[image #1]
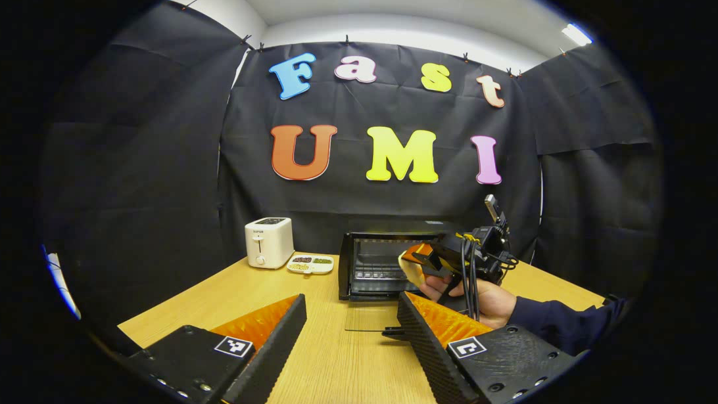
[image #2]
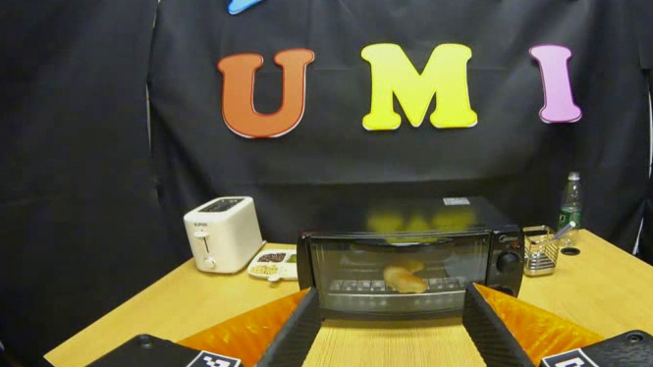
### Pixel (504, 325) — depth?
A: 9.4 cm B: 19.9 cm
A

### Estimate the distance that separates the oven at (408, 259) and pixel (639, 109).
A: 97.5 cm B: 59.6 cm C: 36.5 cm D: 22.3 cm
A

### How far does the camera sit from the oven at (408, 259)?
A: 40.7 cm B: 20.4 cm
A

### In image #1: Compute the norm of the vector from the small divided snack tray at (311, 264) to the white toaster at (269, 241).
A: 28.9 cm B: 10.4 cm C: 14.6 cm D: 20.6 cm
C

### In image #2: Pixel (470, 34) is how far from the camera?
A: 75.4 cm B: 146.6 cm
A

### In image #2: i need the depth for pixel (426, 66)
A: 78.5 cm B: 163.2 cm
A

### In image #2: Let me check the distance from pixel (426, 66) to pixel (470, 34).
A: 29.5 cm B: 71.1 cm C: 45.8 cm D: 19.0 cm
D

